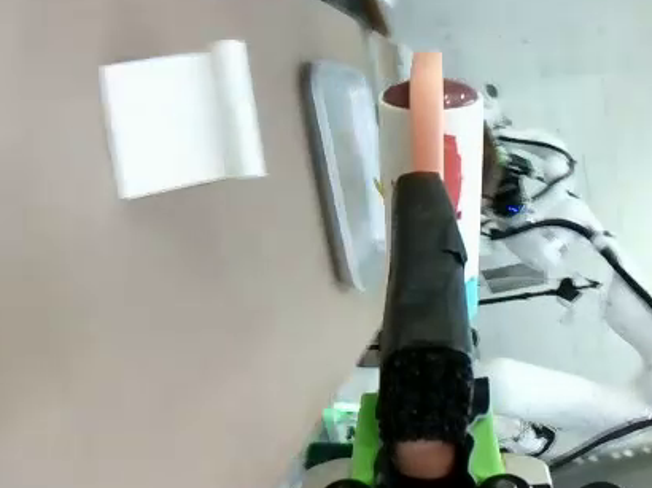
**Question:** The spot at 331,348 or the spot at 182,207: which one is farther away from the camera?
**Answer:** the spot at 331,348

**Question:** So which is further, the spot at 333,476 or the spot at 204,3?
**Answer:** the spot at 204,3

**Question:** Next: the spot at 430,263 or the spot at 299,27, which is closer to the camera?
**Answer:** the spot at 430,263

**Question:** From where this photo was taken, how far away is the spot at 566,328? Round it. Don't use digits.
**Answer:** three hundred sixty centimetres

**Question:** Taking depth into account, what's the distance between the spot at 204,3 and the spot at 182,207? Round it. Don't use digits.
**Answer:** twenty-three centimetres

